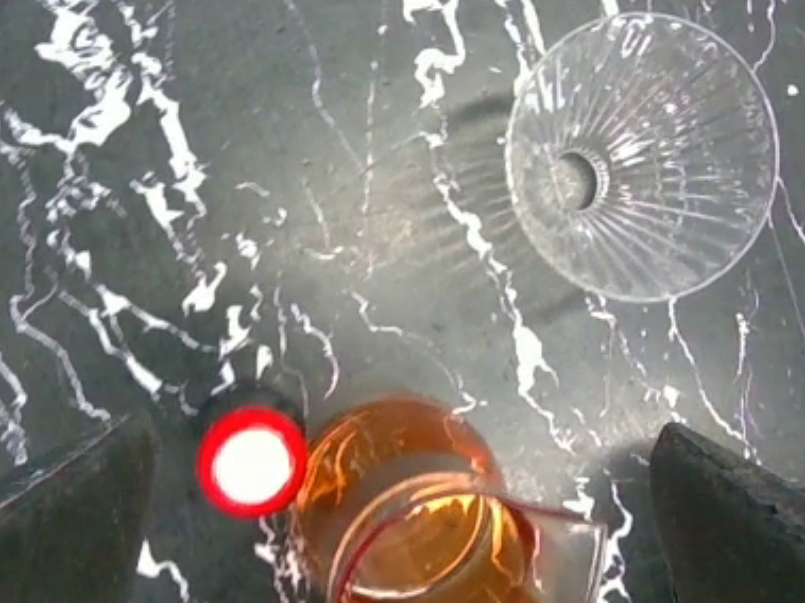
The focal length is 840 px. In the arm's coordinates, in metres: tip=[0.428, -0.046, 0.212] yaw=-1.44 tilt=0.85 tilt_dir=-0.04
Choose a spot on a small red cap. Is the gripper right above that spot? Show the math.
Small red cap: pixel (251, 451)
Spot straight below the gripper: (317, 365)
Error right in the picture ≈ -0.027 m
Error up in the picture ≈ -0.022 m
Picture right, in the arm's axes = (cos(yaw), sin(yaw)) = (cos(-1.44), sin(-1.44)) = (0.130, -0.991)
Picture up, in the arm's axes = (-sin(yaw), cos(yaw)) = (0.991, 0.130)
Move = error right · picture right + error up · picture up = -0.027 · (0.130, -0.991) + (-0.022) · (0.991, 0.130) = (-0.025, 0.024) m
New position = tip + move = (0.428, -0.046) + (-0.025, 0.024) = (0.403, -0.022) m
Length of the move = √((-0.025)² + 0.024²) = 0.035 m
Lined up (within 0.02 m)? 0.035 ≥ 0.02, so no
